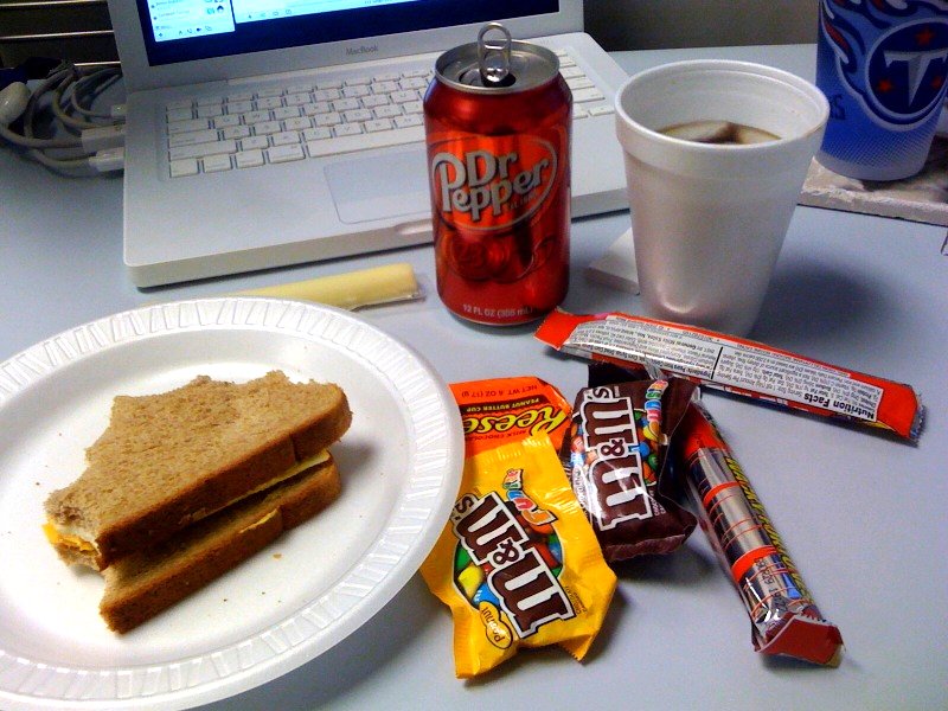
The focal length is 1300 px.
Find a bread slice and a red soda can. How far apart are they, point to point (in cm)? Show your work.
Bread slice: pixel (187, 459), depth: about 52.3 cm
Red soda can: pixel (500, 179), depth: about 55.1 cm
Difference across the image: about 17.1 cm
Depth difference = 55.1 - 52.3 = 2.8 cm
Straight-line distance = sqrt(difference across the image^2 + depth difference^2) = sqrt(17.1^2 + 2.8^2) = 17.3 cm
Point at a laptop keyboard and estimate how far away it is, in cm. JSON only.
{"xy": [318, 117], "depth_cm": 73.9}
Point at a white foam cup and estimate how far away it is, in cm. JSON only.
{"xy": [713, 185], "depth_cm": 53.3}
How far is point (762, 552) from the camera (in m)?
0.485
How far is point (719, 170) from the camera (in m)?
0.526
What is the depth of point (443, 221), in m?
0.578
